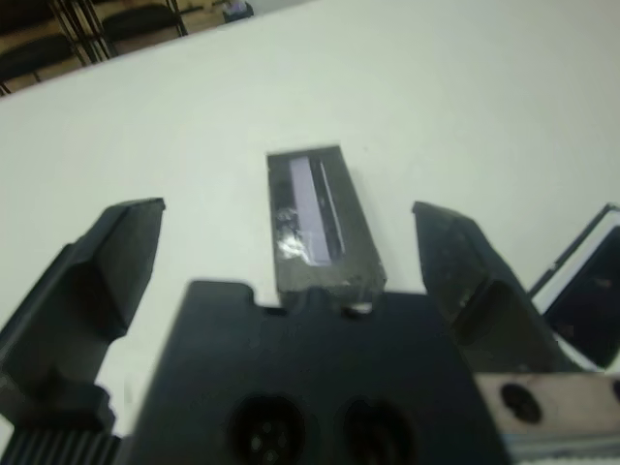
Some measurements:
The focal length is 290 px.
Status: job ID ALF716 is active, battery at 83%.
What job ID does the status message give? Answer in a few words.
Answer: ALF716
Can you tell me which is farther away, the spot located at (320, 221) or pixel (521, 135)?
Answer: pixel (521, 135)
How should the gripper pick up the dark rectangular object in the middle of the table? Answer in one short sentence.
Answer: Close the fingers gently on its two long sides.
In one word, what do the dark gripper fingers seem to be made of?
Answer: Plastic
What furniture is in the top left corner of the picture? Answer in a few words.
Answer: Dark chairs
